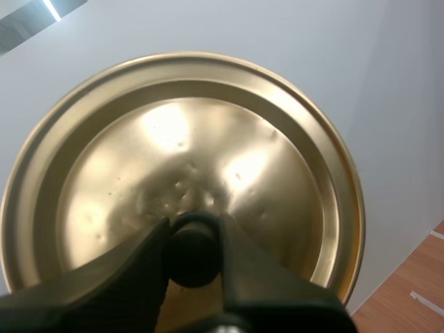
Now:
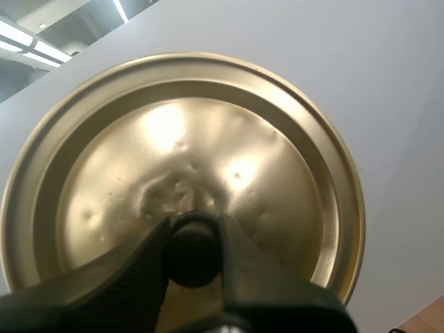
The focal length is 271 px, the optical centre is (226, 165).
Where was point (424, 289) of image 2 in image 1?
[378, 277]
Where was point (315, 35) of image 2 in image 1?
[254, 44]
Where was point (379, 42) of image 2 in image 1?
[315, 50]
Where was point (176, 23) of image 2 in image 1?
[110, 36]
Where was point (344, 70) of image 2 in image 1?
[285, 77]
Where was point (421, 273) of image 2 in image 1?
[374, 263]
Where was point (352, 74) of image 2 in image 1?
[293, 80]
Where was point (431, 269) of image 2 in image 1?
[382, 258]
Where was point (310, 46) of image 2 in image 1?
[250, 55]
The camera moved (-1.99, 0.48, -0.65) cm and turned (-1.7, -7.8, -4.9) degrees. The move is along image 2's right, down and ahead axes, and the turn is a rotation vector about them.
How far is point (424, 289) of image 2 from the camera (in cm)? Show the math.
In image 1: (378, 277)
Lens distortion: small
With the camera's turn undone = (378, 277) rotated by (1.7, 7.8, 4.9) degrees = (417, 292)
Shift in x = 417 - 424 = -7 px, too small to triangulate
Depth by eye ≈ 58.9 cm
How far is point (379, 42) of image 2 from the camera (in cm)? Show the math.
In image 1: (315, 50)
Lens distortion: small
With the camera's turn undone = (315, 50) rotated by (1.7, 7.8, 4.9) degrees = (370, 43)
Shift in x = 370 - 379 = -9 px, too small to triangulate
Depth by eye ≈ 44.4 cm
